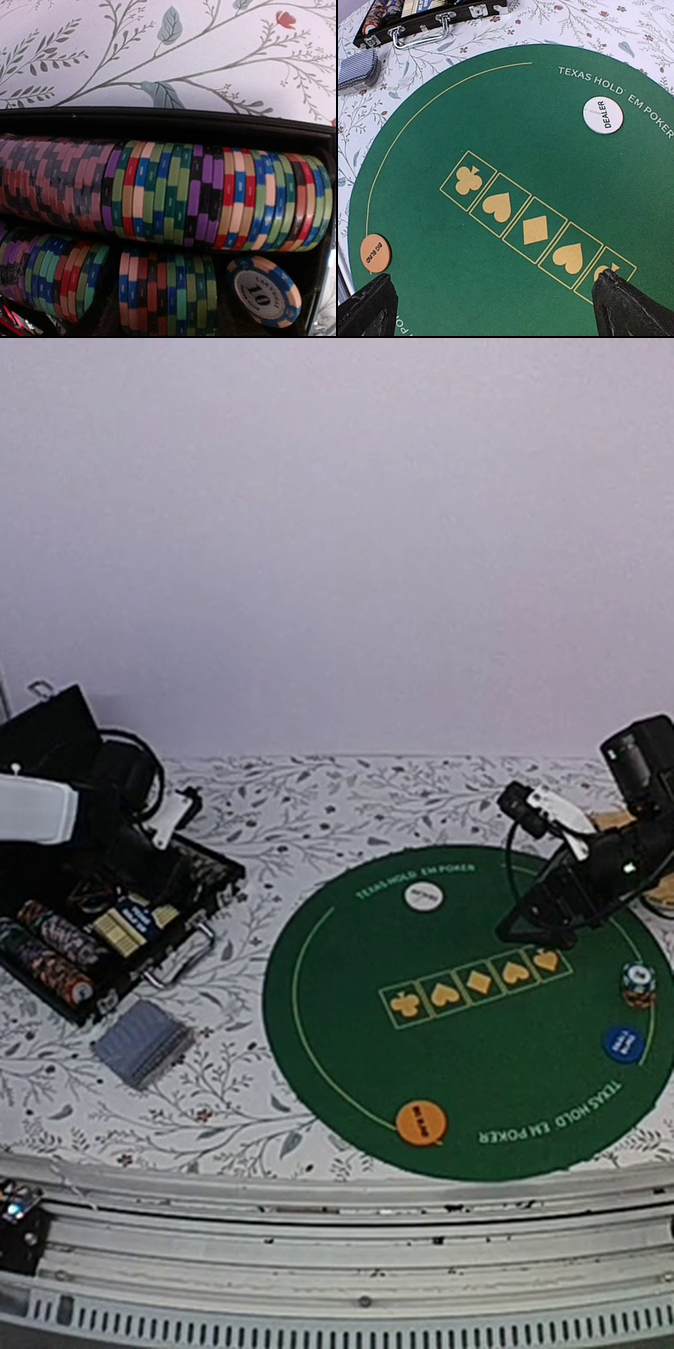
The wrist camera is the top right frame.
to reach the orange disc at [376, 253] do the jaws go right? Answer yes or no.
no
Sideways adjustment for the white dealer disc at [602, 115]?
right 125 mm
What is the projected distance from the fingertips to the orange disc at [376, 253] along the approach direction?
~124 mm
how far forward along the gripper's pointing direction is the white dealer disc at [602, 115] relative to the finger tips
~183 mm
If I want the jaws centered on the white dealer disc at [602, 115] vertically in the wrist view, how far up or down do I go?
up 35 mm
